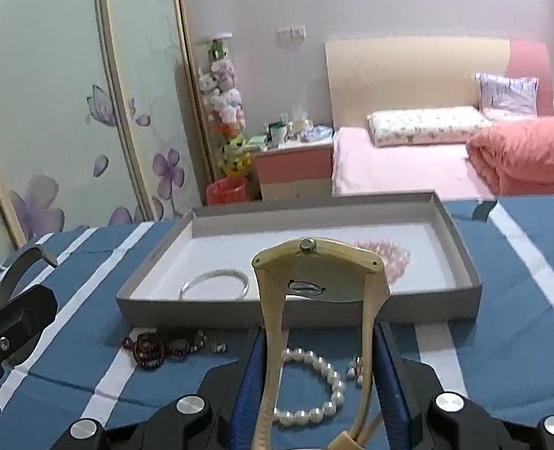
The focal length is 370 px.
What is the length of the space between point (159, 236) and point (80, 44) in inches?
49.80

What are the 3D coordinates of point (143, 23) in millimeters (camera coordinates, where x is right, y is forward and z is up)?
(-755, 1686, 1094)

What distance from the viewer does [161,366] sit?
0.284m

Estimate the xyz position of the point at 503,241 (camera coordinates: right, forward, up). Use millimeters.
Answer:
(253, 355, -17)

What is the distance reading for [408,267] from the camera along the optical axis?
347 millimetres

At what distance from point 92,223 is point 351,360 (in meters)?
1.376

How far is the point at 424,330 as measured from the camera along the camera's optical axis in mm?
266

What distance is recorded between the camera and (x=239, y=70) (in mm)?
2225

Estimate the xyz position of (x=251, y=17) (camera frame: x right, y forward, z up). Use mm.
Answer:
(-196, 2063, 1317)

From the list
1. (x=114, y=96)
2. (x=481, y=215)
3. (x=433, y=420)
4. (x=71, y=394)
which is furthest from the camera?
(x=114, y=96)

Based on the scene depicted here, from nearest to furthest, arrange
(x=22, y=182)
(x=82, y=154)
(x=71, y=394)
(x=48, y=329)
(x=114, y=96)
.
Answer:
(x=71, y=394) → (x=48, y=329) → (x=22, y=182) → (x=82, y=154) → (x=114, y=96)

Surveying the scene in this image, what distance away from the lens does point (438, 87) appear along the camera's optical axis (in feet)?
6.470

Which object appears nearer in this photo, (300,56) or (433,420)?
(433,420)

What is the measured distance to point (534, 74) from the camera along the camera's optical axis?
176.2cm

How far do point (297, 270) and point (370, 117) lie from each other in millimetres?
2124

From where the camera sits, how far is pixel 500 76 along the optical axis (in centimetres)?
182.3

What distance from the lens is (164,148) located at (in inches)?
76.30

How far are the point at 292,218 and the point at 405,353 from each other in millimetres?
257

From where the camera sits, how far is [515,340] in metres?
0.230

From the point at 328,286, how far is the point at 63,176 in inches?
54.31

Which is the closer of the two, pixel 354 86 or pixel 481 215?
pixel 481 215

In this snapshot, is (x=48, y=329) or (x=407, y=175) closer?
(x=48, y=329)

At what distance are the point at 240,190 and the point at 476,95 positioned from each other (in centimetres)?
156.2
